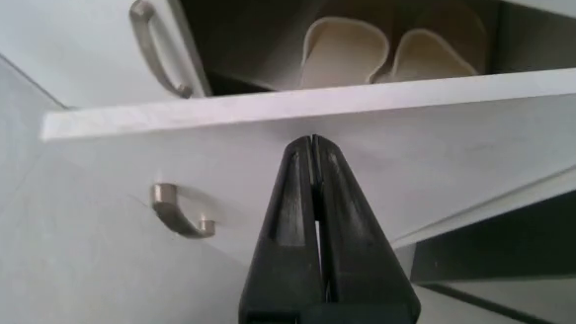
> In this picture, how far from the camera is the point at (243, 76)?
35.8 cm
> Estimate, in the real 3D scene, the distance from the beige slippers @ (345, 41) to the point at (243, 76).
11.7 cm
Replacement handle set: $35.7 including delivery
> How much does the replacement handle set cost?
$35.7
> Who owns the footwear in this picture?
I can't tell who owns it from the photo.
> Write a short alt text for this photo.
A black gripper points at white furniture with metal handles and a pair of beige slippers inside.
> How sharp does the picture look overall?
It looks rather soft and slightly blurry.
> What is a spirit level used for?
It is used to check whether a surface is level or upright.
